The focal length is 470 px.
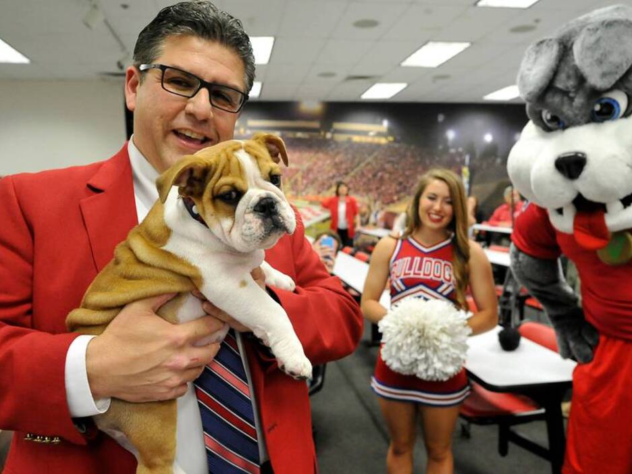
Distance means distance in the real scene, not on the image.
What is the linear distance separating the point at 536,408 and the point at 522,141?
55.3 inches

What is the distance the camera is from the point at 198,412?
1.06 m

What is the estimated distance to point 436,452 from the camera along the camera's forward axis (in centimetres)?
218

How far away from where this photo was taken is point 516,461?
284 centimetres

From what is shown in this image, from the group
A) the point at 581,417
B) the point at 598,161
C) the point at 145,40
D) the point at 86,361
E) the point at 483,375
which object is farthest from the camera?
the point at 483,375

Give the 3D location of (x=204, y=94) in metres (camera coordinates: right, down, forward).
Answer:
(-0.25, -0.32, 1.07)

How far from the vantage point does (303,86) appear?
10272 mm

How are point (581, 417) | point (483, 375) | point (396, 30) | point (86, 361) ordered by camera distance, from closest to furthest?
point (86, 361)
point (581, 417)
point (483, 375)
point (396, 30)

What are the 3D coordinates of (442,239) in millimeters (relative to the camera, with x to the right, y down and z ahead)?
(669, 13, 2429)

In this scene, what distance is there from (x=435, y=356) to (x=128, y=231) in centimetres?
137

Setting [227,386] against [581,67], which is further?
[581,67]

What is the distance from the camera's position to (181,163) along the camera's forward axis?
33.3 inches

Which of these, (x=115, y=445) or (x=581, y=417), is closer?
(x=115, y=445)

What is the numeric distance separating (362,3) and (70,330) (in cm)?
588

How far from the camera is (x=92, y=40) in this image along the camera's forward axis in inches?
290

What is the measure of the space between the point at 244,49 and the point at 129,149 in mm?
375

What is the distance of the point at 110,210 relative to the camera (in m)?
1.09

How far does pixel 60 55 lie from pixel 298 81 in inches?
169

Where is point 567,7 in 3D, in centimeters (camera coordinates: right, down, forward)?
(335, -306, 603)

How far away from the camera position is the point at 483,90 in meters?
10.7

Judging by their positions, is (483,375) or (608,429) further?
(483,375)

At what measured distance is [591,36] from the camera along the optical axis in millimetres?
1337

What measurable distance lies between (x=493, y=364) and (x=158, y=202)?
1694mm
